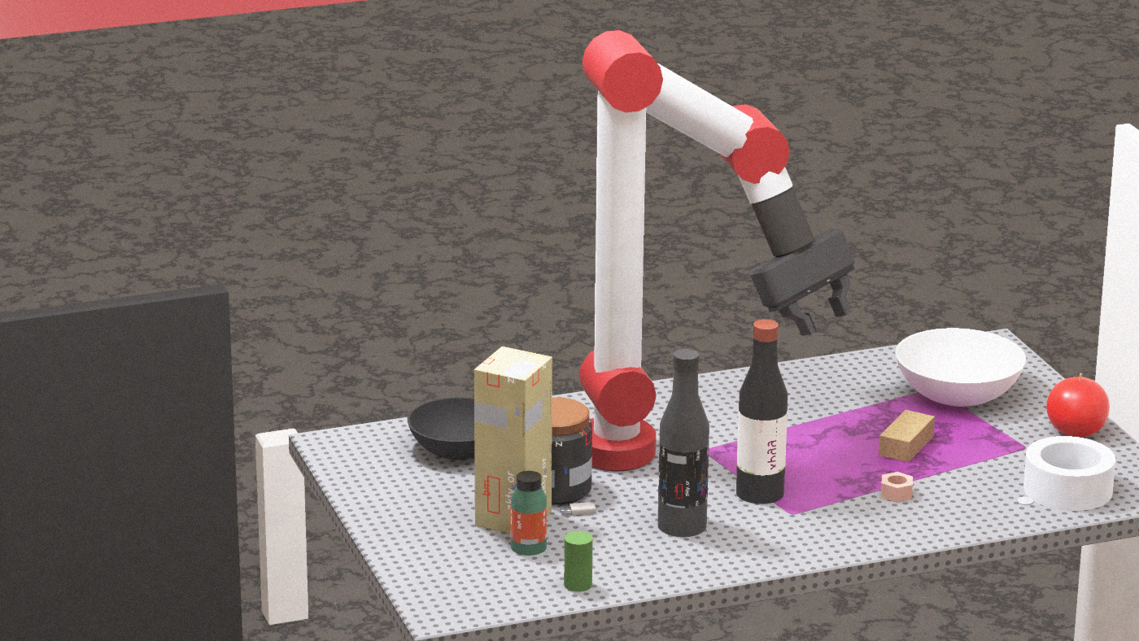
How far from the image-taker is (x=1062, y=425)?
4.147m

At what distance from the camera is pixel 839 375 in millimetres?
4340

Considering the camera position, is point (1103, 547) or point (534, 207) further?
point (534, 207)

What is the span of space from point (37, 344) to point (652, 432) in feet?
4.540

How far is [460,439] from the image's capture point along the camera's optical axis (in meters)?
4.147

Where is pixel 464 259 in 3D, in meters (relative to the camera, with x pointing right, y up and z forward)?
(-0.227, 0.132, 7.003)

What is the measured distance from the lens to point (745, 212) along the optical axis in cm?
725.8

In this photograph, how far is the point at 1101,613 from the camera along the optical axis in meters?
4.662

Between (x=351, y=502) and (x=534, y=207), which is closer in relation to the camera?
(x=351, y=502)

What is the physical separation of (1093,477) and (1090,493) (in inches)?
0.83

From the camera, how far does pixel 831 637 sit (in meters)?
5.526

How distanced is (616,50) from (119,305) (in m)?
1.506

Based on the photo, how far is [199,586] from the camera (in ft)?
17.644

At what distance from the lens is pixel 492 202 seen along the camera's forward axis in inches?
287.43

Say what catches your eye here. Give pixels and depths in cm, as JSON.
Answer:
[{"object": "bottle", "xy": [683, 453], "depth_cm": 387.2}]

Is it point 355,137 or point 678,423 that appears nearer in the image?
point 678,423

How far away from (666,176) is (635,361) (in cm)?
343.2

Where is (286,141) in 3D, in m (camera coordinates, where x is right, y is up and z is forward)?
(-0.669, 0.423, 7.639)
